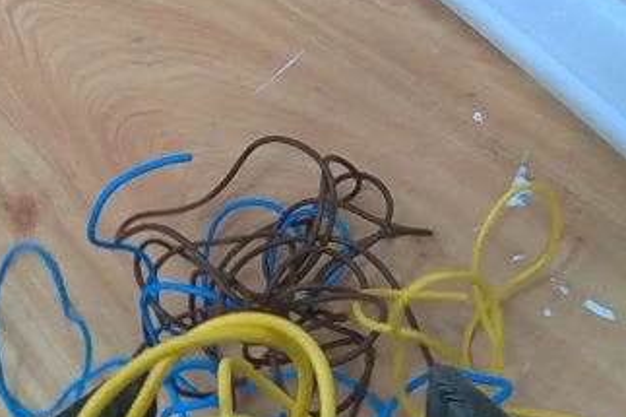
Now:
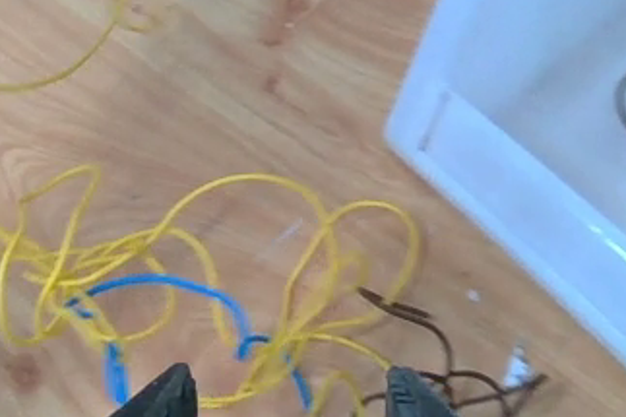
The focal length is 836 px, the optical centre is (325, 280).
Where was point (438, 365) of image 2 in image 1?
[440, 186]
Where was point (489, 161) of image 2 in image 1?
out of view
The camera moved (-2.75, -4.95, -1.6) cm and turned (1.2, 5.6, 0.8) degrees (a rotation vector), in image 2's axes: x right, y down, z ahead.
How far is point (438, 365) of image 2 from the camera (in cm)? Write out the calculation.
In image 1: (440, 186)
Lens distortion: small
Corrected for the turn = (440, 186) rotated by (-1.2, -5.6, -0.8) degrees = (356, 203)
Disparity in y = 203 - 365 = -162 px
Pixels from centre = 203 - 280 = -77 px
Depth = (focal length * move down - pixels from centre * move ahead) / disparity = (836 * (-4.95) - (-77) * (-1.6)) / (-162) = (-4138.2 - 123.2) / (-162) = -4261.4 / (-162) = 26.3 cm
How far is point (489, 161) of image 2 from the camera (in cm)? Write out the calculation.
In image 1: out of view, so can't triangulate
Depth by eye ≈ 24.2 cm
